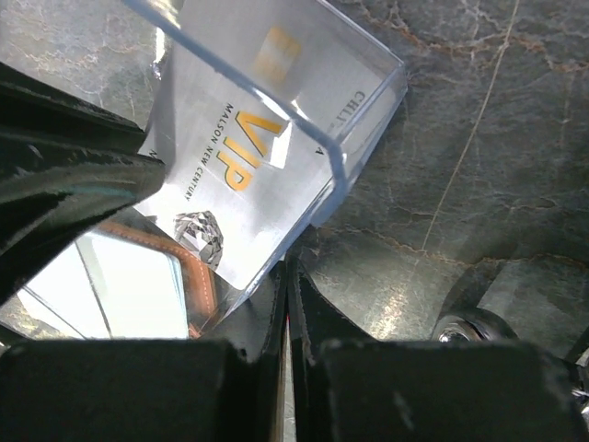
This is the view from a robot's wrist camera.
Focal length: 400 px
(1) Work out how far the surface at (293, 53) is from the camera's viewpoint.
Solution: The surface at (293, 53) sits about 0.103 metres away.
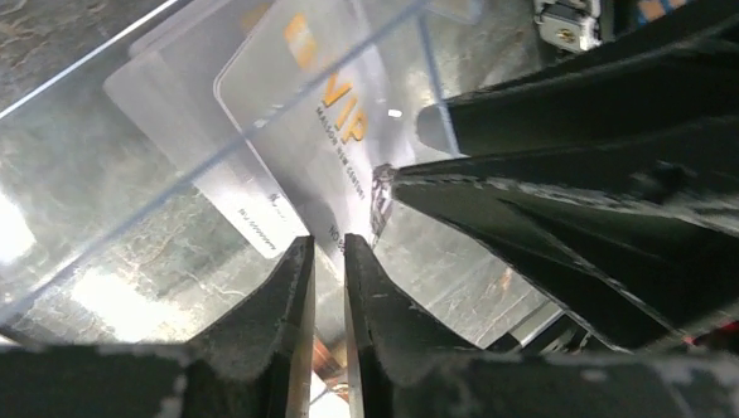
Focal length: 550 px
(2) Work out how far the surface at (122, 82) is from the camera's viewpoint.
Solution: The surface at (122, 82) sits about 0.137 metres away.
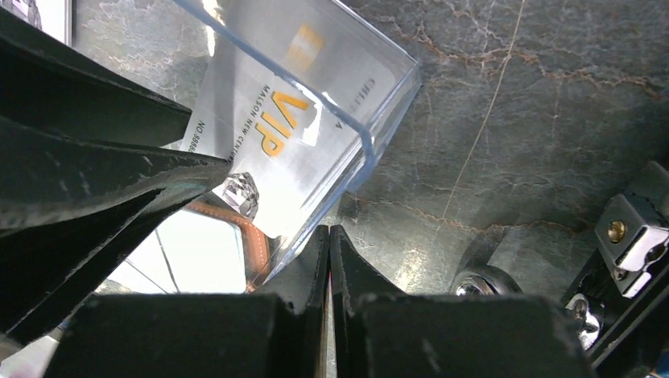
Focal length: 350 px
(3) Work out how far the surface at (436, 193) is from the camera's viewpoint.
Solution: The surface at (436, 193) sits about 0.132 metres away.
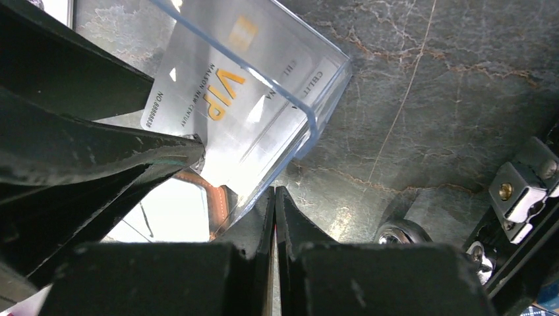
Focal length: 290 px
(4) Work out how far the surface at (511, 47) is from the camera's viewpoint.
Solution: The surface at (511, 47) sits about 0.094 metres away.
